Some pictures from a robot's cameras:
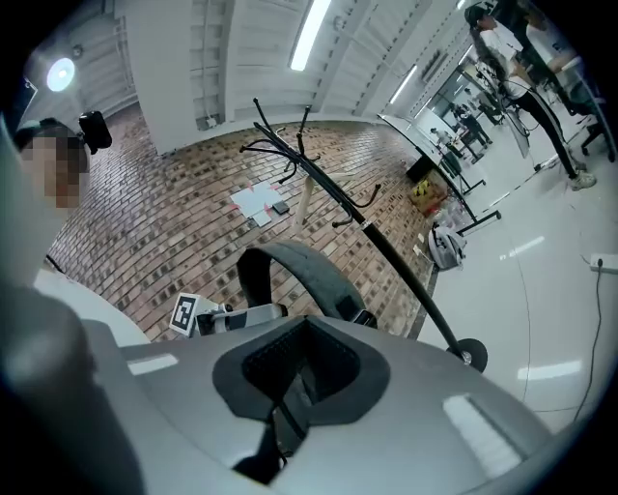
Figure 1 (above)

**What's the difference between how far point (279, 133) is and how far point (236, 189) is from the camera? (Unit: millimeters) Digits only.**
414

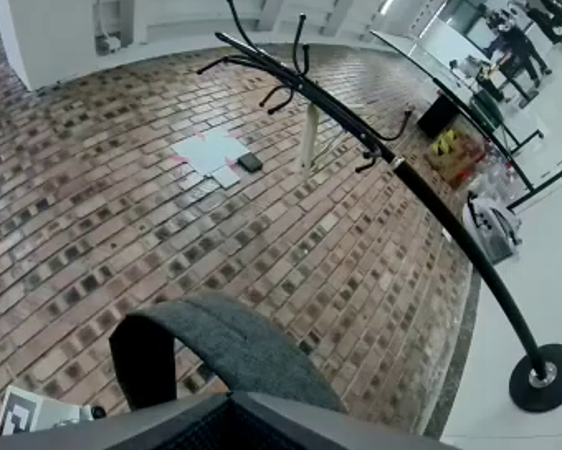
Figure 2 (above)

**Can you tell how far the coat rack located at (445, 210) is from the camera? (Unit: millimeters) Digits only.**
699

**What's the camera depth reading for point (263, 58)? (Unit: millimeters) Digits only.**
788

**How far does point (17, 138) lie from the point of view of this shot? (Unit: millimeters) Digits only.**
720

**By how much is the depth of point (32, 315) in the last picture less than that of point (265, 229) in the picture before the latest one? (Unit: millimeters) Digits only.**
406

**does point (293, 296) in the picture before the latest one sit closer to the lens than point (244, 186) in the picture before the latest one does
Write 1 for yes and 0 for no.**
1

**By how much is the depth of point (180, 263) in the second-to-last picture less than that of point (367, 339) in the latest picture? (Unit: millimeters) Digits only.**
248

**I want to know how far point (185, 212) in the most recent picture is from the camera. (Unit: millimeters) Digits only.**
851

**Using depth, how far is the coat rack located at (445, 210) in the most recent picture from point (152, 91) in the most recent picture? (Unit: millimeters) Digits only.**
1386

